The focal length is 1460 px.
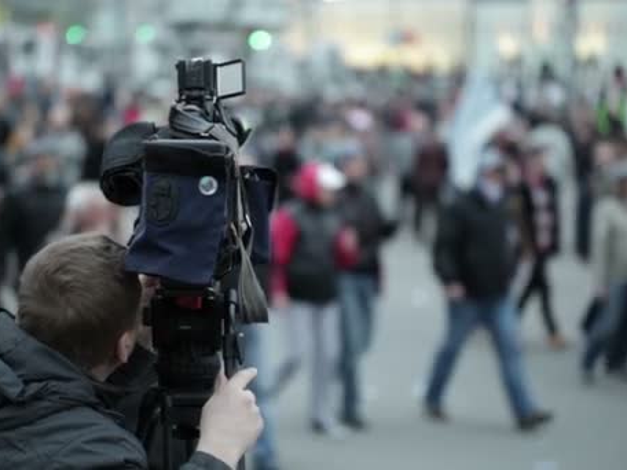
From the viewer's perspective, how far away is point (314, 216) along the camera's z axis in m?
9.18

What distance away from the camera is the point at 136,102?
76.8 feet

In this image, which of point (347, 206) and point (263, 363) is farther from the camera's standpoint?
point (347, 206)

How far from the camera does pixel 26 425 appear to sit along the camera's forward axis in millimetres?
2765

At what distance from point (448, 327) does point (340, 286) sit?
0.83 metres

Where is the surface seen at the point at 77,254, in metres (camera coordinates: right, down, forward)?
(-0.48, 0.04, 2.94)

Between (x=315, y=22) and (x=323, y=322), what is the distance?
64292 mm

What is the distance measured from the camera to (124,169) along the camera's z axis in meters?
3.19

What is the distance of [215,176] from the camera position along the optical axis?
2877 mm

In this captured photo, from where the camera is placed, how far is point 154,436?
3159mm

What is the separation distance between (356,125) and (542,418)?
12866mm

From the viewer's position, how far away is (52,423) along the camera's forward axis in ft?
9.08

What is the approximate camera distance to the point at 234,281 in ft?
10.8

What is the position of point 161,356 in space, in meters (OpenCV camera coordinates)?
(-0.32, 0.25, 3.03)

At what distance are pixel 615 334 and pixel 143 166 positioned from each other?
8412mm

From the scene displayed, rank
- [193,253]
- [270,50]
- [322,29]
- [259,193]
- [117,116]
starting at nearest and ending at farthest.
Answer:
[193,253]
[259,193]
[117,116]
[270,50]
[322,29]

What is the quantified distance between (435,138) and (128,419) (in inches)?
673

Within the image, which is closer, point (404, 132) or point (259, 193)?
point (259, 193)

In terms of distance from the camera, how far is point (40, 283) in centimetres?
293

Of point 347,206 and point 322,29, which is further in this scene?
point 322,29

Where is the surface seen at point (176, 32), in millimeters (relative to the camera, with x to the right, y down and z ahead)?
(-2405, -3566, 25544)

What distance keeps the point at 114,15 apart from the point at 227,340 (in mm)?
37289

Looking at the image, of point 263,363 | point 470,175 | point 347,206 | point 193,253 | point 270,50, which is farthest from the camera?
point 270,50
